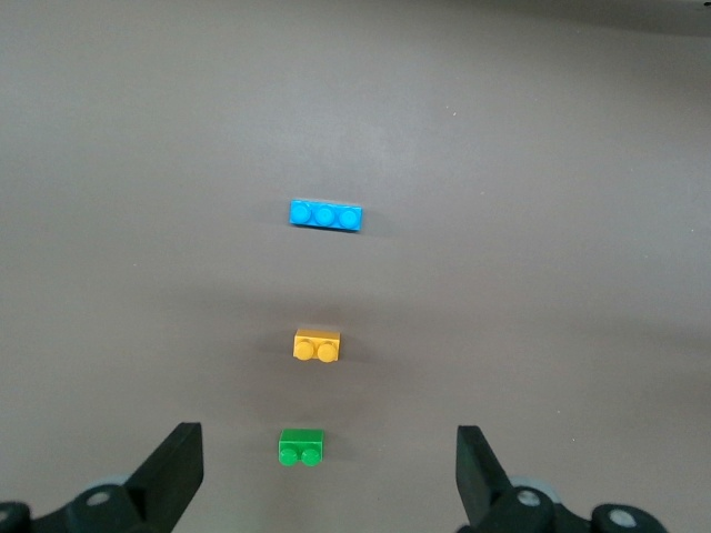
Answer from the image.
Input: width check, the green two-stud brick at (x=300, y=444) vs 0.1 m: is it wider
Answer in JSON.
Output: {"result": false}
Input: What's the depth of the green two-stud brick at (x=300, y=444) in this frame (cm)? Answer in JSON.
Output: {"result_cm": 63}
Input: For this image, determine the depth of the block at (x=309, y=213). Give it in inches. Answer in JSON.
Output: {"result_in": 22}
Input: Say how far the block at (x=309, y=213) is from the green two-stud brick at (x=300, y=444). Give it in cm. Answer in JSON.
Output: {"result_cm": 34}
